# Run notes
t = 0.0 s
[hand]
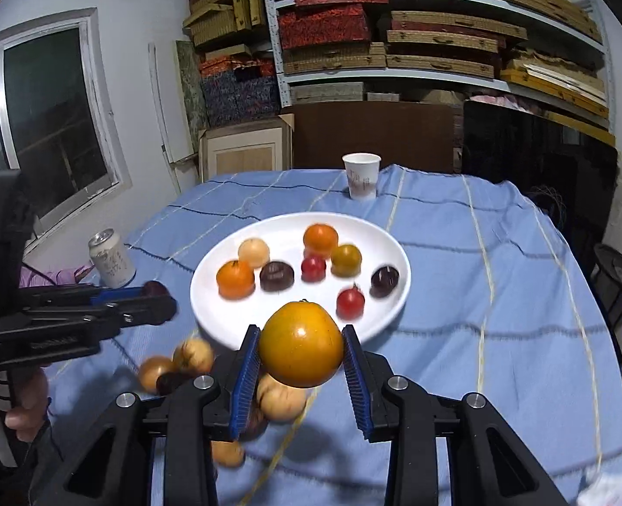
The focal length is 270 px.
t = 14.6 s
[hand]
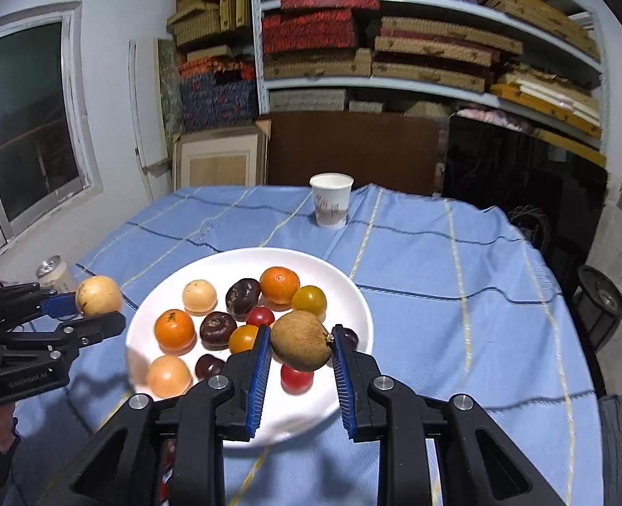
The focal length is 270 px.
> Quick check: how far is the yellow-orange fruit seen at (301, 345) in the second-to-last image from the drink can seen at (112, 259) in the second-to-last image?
The direct distance between the yellow-orange fruit seen at (301, 345) in the second-to-last image and the drink can seen at (112, 259) in the second-to-last image works out to 391 millimetres.
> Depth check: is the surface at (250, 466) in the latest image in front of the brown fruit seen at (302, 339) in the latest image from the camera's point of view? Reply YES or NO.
NO.
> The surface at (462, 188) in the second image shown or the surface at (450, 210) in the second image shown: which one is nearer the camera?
Of the surface at (462, 188) in the second image shown and the surface at (450, 210) in the second image shown, nearest the camera position is the surface at (450, 210) in the second image shown.
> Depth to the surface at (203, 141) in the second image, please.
The range from the camera to the surface at (203, 141) in the second image is 1339 millimetres.
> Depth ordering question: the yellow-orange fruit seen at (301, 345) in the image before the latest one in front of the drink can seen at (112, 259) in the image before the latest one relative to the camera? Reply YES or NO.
YES.
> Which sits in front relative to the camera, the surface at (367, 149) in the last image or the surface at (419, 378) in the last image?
Looking at the surface at (367, 149) in the last image and the surface at (419, 378) in the last image, what sits nearer the lens is the surface at (419, 378) in the last image.
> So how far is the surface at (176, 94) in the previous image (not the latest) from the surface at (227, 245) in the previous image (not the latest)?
The surface at (227, 245) in the previous image (not the latest) lies at a distance from the surface at (176, 94) in the previous image (not the latest) of about 1506 millimetres.
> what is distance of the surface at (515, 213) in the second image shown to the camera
The estimated depth of the surface at (515, 213) in the second image shown from the camera is 964 millimetres.
